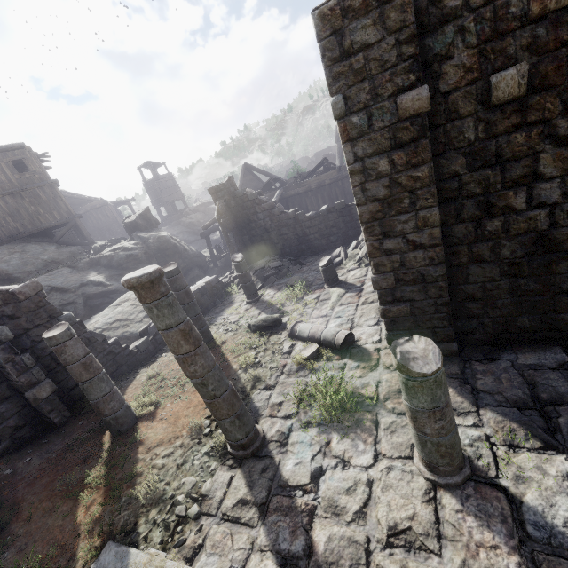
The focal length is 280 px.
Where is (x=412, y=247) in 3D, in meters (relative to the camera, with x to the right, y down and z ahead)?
(2.35, -0.68, 5.21)

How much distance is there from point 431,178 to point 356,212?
10.7 meters

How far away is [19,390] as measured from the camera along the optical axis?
7160 millimetres

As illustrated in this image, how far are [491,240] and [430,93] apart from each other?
2648 millimetres

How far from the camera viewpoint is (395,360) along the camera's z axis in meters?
3.44

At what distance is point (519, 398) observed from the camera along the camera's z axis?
474 cm

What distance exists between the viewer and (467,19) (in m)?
3.90

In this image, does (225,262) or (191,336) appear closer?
(191,336)

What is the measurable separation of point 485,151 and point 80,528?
9.17 meters

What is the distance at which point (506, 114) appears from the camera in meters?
4.20

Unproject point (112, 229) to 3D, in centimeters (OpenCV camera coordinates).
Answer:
(-2271, -722, 3756)

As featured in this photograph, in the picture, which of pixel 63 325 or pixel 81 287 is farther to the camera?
pixel 81 287

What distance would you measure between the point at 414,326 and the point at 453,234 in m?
1.99

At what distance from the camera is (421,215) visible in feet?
16.1

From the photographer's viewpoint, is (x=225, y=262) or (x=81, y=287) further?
(x=225, y=262)

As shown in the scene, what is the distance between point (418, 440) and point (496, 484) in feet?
3.67

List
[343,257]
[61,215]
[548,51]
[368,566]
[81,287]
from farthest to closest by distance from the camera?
[61,215] → [81,287] → [343,257] → [548,51] → [368,566]

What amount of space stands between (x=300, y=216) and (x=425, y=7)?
12.2m

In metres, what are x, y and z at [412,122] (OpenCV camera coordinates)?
(1.95, -2.46, 4.32)

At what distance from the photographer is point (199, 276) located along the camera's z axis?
21.7 m

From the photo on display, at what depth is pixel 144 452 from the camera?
6.17 m

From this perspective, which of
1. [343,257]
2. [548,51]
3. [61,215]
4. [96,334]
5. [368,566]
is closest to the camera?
[368,566]

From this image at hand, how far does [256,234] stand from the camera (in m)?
17.5
